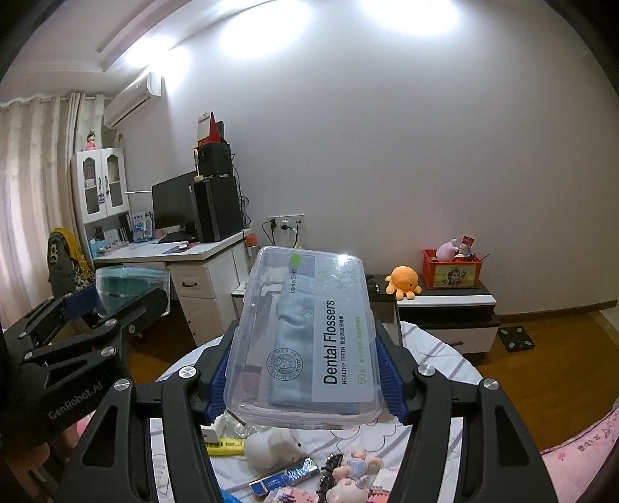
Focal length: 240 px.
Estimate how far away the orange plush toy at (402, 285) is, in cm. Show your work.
Actual span ≈ 16.5 cm
Opposite edges: (402, 265), (403, 299)
Span in the image = sqrt((403 - 402)^2 + (299 - 265)^2) = 34 px
Distance = focal length * actual span / span in the image = 240 * 16.5 / 34 = 116.5 cm
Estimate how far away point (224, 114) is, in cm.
133.1
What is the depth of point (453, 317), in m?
1.001
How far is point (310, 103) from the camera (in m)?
1.177
